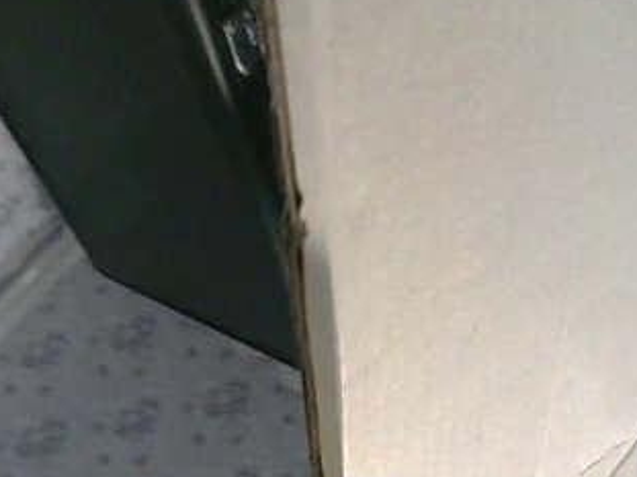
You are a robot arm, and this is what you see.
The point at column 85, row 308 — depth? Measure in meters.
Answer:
0.809 meters
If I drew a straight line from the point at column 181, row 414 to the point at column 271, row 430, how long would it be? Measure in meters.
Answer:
0.087 meters
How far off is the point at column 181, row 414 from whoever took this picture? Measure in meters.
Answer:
0.764 meters
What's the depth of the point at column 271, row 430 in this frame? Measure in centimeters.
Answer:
76.4 centimeters
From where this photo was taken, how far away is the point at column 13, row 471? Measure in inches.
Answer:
28.5 inches
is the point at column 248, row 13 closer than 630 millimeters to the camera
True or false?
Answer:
True
